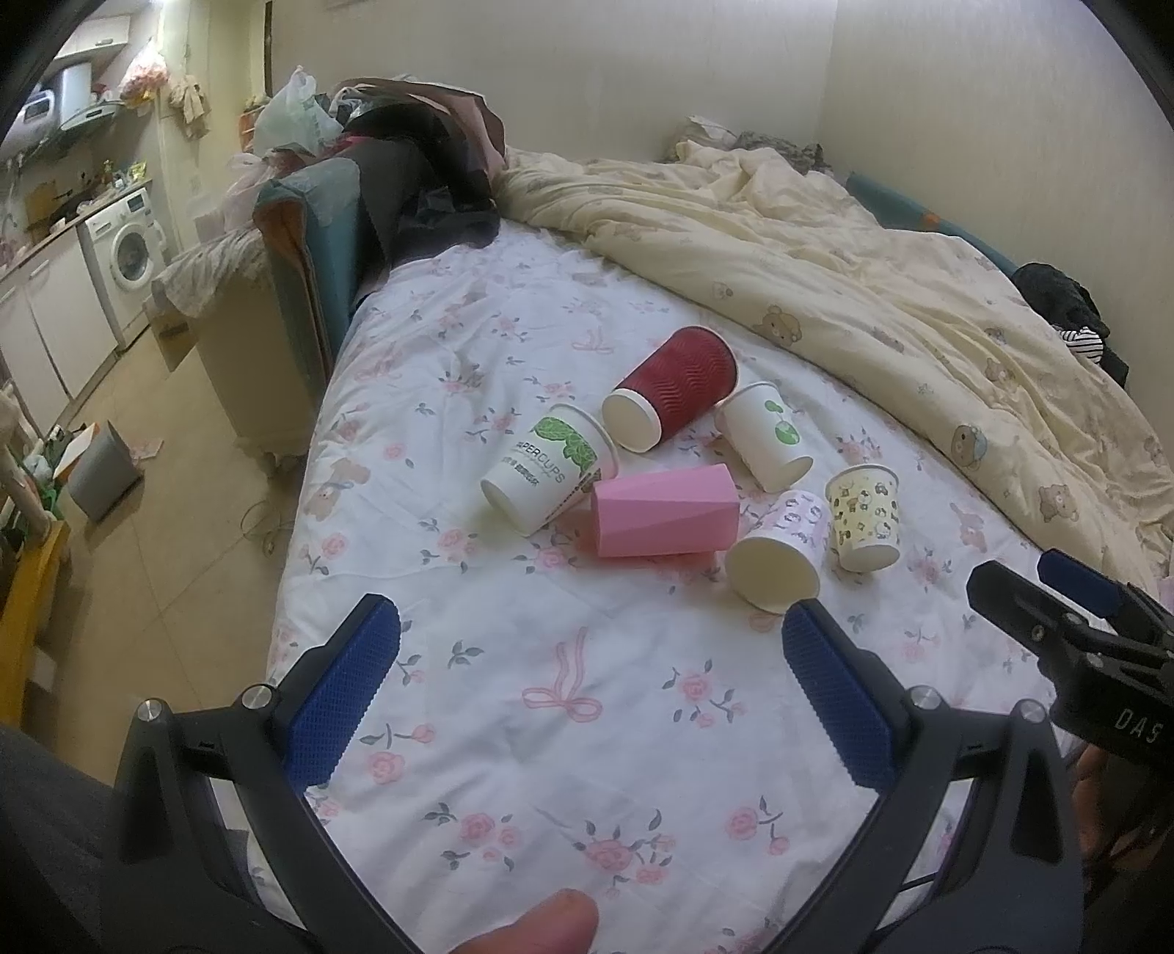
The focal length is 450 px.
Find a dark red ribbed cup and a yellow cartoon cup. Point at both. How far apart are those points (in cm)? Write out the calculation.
Dark red ribbed cup: pixel (690, 372), depth ~ 39.7 cm
Yellow cartoon cup: pixel (862, 494), depth ~ 31.6 cm
Offset across the image ~ 16.7 cm
Depth offset = 39.7 - 31.6 = 8.1 cm
Straight-line distance = sqrt(offset across the image**2 + depth offset**2) = sqrt(16.7**2 + 8.1**2) = 18.6 cm
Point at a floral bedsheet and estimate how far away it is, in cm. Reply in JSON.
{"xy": [613, 730], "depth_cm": 23.2}
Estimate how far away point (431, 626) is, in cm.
26.3
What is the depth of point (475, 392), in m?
0.43
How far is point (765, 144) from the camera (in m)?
1.19
